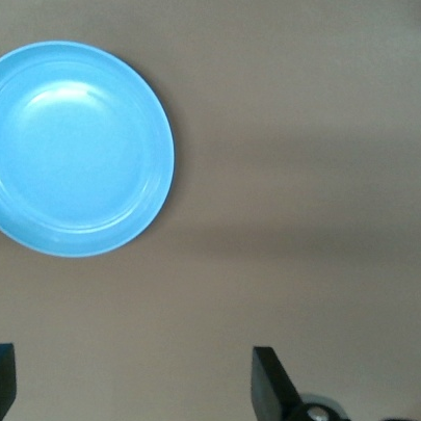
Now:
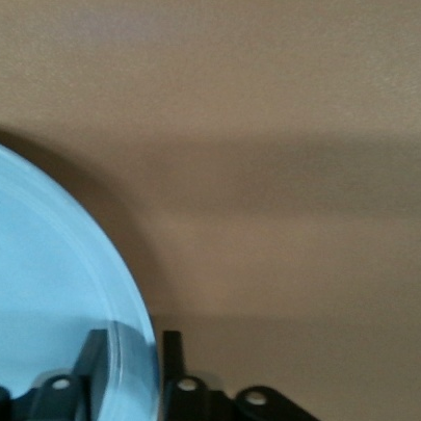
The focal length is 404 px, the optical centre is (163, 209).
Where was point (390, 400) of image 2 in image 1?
[273, 177]
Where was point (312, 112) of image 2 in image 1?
[236, 45]
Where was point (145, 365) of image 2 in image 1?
[167, 151]
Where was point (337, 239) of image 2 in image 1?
[247, 101]
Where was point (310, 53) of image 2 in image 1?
[234, 20]
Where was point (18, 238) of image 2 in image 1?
[113, 100]
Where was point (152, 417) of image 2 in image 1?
[170, 172]
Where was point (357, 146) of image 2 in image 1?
[254, 59]
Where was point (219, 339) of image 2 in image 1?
[198, 148]
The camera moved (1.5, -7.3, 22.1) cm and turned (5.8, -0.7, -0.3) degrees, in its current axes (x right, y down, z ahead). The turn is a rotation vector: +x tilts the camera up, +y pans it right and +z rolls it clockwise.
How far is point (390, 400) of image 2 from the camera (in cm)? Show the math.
In image 1: (273, 177)
Lens distortion: small
Corrected for the turn = (273, 177) rotated by (-5.8, 0.7, 0.3) degrees = (278, 219)
Shift in y = 219 - 400 = -181 px
Pixels from centre = 219 - 209 = 10 px
Depth = (focal length · move down - pixels from centre · move ahead) / shift = (404 · (-7.3) - 10 · 22.1) / (-181) = (-2949.2 - 221) / (-181) = -3170.2 / (-181) = 17.5 cm
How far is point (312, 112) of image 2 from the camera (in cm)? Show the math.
In image 1: (236, 45)
Lens distortion: small
Corrected for the turn = (236, 45) rotated by (-5.8, 0.7, 0.3) degrees = (239, 91)
Shift in x = 239 - 312 = -73 px
Pixels from centre = 239 - 163 = 76 px
Depth = (focal length · move right - pixels from centre · move ahead) / shift = (404 · 1.5 - 76 · 22.1) / (-73) = (606 - 1679.6) / (-73) = -1073.6 / (-73) = 14.7 cm
